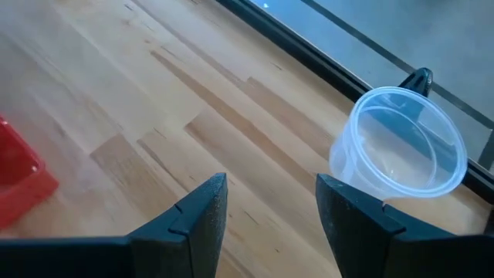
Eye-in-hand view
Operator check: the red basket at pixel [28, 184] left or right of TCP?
left

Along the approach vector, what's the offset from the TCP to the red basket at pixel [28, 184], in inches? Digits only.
2.8

